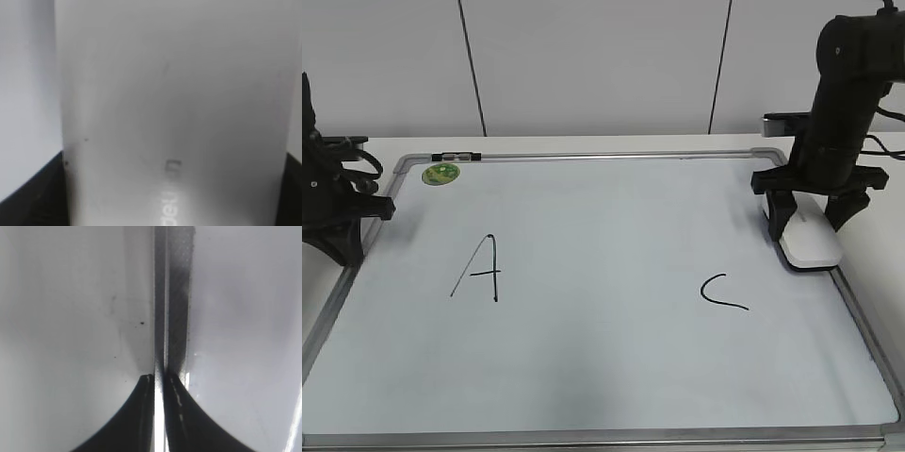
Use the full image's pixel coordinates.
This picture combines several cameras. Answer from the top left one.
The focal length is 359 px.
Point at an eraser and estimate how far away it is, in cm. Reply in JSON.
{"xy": [179, 79], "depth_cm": 9.0}
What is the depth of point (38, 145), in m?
0.145
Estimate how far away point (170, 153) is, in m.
0.096
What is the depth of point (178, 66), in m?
0.089
